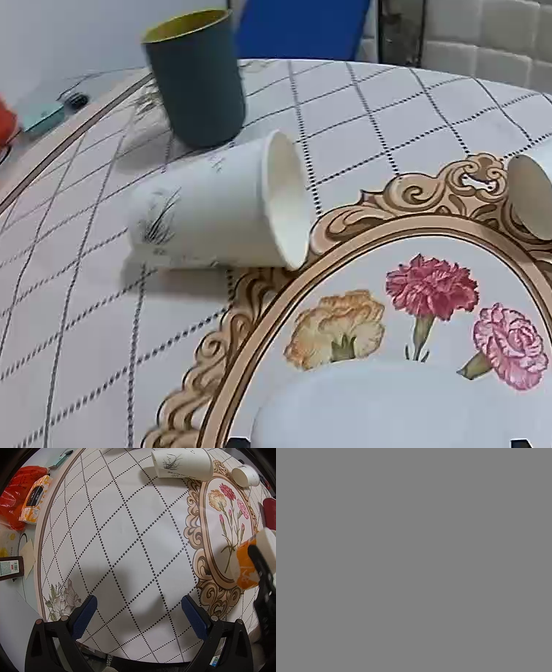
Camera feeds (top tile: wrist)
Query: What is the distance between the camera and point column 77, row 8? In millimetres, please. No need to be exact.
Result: 762 millimeters
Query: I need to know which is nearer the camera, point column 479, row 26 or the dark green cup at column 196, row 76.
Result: The dark green cup at column 196, row 76
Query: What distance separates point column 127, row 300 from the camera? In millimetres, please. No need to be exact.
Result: 242 millimeters
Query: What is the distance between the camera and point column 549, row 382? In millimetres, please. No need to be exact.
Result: 156 millimeters
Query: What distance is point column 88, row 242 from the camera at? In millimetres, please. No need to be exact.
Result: 291 millimeters
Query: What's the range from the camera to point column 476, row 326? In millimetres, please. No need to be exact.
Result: 186 millimeters
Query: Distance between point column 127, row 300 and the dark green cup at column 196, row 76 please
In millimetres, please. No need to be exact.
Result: 172 millimeters
